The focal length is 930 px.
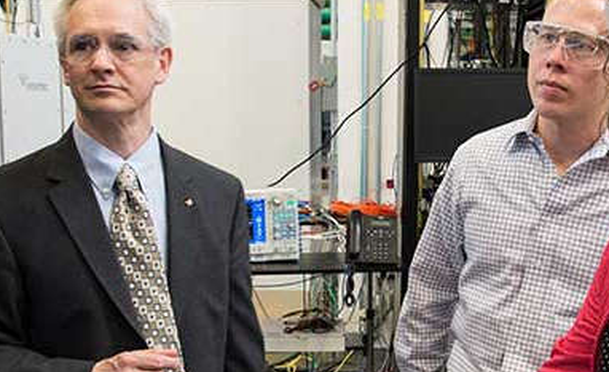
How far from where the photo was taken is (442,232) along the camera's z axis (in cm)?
205

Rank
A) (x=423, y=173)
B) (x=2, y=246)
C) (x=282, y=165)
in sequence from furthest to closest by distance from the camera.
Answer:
1. (x=282, y=165)
2. (x=423, y=173)
3. (x=2, y=246)

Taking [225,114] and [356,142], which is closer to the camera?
[356,142]

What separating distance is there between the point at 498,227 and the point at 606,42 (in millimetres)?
413

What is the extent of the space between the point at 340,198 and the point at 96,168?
3.42 m

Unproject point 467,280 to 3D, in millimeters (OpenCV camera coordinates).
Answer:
(343, 197, 1919)

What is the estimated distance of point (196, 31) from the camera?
750 centimetres

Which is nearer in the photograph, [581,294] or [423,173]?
[581,294]

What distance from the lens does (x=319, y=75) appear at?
752cm

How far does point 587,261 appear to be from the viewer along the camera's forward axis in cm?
173

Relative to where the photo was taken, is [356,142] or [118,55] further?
[356,142]

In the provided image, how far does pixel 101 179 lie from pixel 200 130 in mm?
5799

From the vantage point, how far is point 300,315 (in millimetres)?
4357

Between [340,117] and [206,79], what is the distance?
2.85 meters

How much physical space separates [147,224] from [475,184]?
686 millimetres

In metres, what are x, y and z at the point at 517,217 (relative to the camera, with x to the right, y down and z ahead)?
(0.43, 0.06, 1.84)

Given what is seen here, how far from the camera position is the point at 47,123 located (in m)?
3.96

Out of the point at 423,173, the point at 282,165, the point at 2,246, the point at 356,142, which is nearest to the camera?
the point at 2,246

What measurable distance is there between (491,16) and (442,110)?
78 centimetres

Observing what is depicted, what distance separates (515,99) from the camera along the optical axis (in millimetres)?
3305

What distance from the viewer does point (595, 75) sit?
70.4 inches

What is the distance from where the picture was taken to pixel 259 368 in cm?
181

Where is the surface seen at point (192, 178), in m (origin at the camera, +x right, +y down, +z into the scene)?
(-0.22, -0.01, 1.82)
